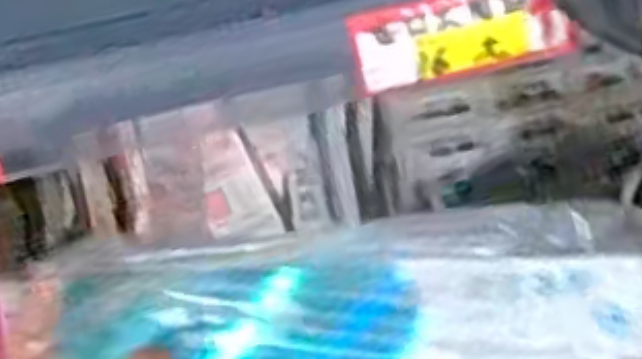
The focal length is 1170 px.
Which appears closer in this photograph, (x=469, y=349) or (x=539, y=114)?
(x=469, y=349)

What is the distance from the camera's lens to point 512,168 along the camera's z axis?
1.946 ft

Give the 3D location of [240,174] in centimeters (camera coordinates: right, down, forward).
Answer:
(-5.4, -0.3, 78.9)

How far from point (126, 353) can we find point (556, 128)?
29.5 centimetres

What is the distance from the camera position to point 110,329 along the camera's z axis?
367 mm

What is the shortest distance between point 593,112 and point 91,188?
1.187ft

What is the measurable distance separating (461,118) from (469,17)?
123 millimetres

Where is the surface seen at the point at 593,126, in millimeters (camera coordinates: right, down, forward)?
(138, -27, 587)

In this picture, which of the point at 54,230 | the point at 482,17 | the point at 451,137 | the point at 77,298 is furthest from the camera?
the point at 54,230

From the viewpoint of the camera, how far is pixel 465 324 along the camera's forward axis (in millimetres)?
388

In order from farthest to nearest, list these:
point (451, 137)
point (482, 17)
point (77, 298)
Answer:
point (451, 137) > point (482, 17) > point (77, 298)

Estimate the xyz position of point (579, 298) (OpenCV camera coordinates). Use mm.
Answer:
(87, 40, 391)

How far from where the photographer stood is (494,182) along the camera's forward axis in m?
0.595

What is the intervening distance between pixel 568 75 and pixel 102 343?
30.3cm

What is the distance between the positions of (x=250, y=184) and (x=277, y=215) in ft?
0.093

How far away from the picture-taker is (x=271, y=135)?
0.829 meters

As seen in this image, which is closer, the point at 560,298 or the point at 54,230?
the point at 560,298

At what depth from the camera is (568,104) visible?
0.583 metres

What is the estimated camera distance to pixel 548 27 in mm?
467

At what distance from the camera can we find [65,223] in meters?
0.784

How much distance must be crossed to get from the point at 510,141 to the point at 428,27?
5.58 inches

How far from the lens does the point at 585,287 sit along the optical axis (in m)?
0.390

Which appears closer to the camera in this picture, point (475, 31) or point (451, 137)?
point (475, 31)
